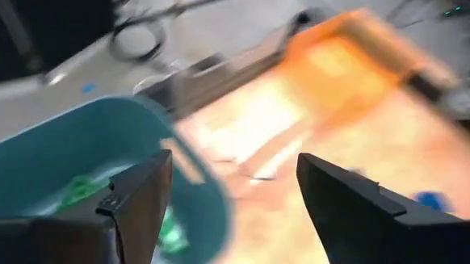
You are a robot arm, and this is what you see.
how far is the teal bin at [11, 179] in front of gripper along the direction its pointing
A) 0.175 m B) 0.119 m
B) 0.119 m
The teal bin: lateral and vertical shift needed to align the TCP?
A) left 0.206 m; up 0.083 m B) left 0.206 m; down 0.083 m C) right 0.206 m; up 0.083 m D) right 0.206 m; down 0.083 m
B) left 0.206 m; down 0.083 m
